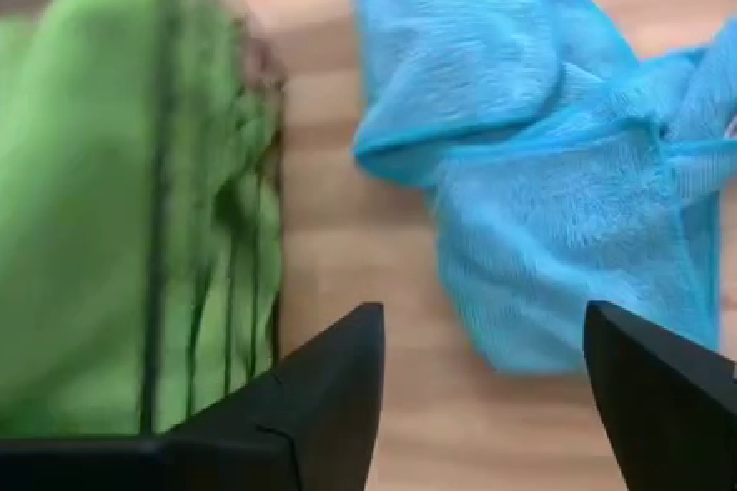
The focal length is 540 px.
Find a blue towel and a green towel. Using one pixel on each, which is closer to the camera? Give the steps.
Blue towel: pixel (569, 145), depth ≈ 23.5 cm
Green towel: pixel (25, 222), depth ≈ 17.8 cm
Comparison: 17.8 < 23.5
Closer: green towel
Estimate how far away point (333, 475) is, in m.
0.071
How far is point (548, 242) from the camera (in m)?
0.232
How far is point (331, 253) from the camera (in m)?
0.282
